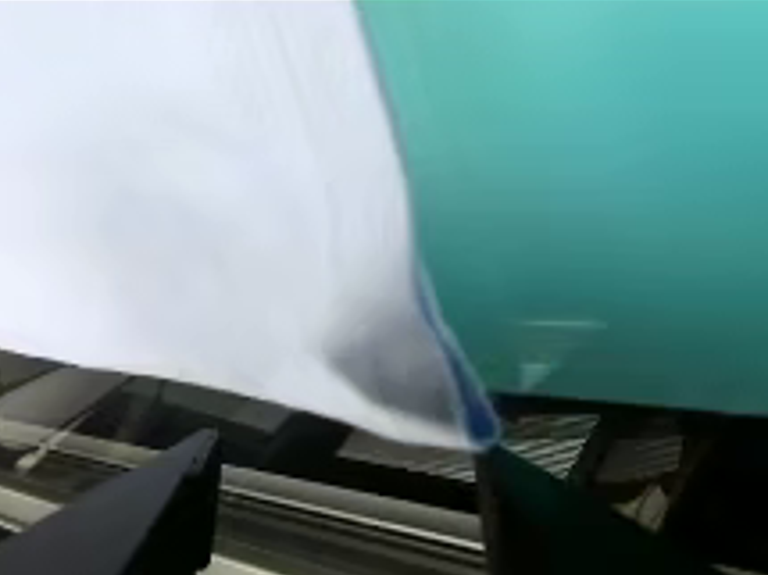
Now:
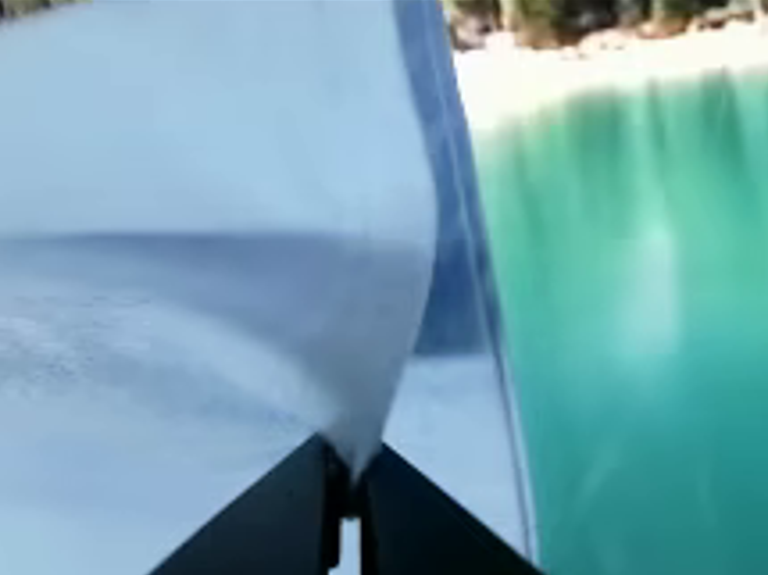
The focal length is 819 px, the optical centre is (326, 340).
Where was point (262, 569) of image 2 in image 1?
on the gripper
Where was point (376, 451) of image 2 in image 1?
on the gripper
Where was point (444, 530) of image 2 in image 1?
on the gripper
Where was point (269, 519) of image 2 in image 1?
on the gripper
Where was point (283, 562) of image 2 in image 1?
on the gripper
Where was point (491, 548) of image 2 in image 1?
on the gripper
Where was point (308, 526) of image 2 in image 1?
on the gripper
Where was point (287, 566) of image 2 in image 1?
on the gripper
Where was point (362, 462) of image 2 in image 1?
on the gripper
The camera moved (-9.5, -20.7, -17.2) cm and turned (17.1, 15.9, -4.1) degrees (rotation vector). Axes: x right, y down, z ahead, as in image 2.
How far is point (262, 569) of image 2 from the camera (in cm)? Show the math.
Same point in image 1: it moves with the camera, so can't triangulate
Depth ≈ 10.3 cm
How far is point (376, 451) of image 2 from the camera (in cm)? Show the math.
Same point in image 1: it moves with the camera, so can't triangulate
Depth ≈ 15.0 cm
